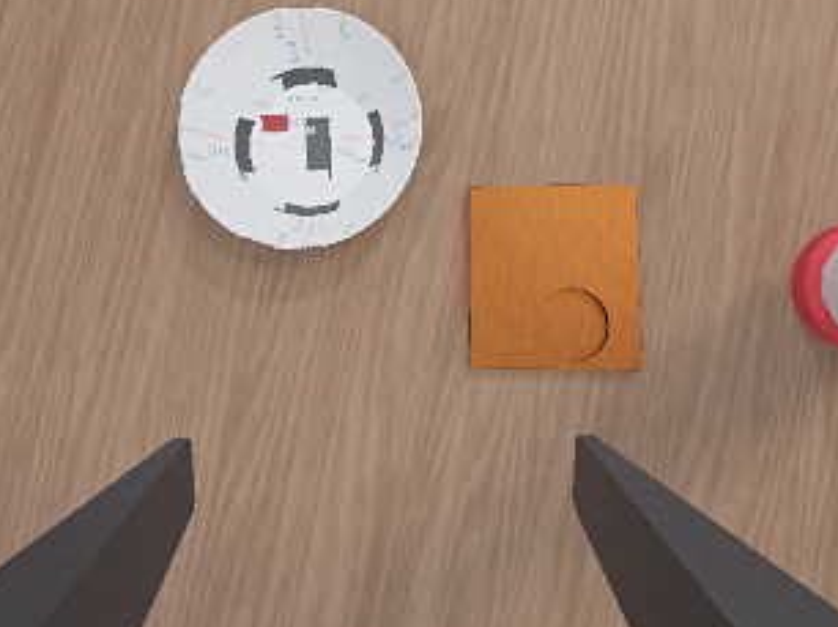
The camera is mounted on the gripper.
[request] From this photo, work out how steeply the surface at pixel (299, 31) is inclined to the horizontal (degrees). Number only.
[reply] 54
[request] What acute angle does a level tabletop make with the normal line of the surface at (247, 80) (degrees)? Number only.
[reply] 38
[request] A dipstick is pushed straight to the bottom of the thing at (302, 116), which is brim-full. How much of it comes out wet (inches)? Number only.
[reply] 1.9
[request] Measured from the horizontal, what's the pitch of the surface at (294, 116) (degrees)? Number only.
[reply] 0
